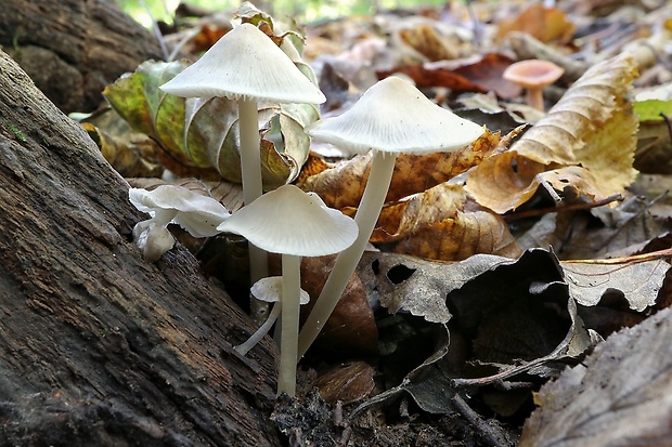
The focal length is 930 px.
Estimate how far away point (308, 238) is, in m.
0.159
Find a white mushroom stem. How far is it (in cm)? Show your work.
Location: (354, 250)
Opposite edges: (300, 356), (391, 155)
Span in pixels = √((391 - 300)² + (356 - 155)²) = 221 px
Actual span ≈ 4.1 cm
Depth = focal length × actual span / span in pixels = 930 × 4.1 / 221 = 17.3 cm
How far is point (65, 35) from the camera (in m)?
0.264
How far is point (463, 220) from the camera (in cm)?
21.0
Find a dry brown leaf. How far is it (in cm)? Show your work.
Location: (404, 174)
Opposite edges: (305, 189), (495, 148)
Span in pixels = √((495 - 305)² + (189 - 148)²) = 194 px
Actual span ≈ 4.4 cm
Depth = focal length × actual span / span in pixels = 930 × 4.4 / 194 = 21.1 cm
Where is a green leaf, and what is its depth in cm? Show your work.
Location: (211, 126)
Opposite edges: (105, 91), (307, 156)
Span in pixels = √((307 - 105)² + (156 - 91)²) = 212 px
Actual span ≈ 4.7 cm
Depth = focal length × actual span / span in pixels = 930 × 4.7 / 212 = 20.6 cm
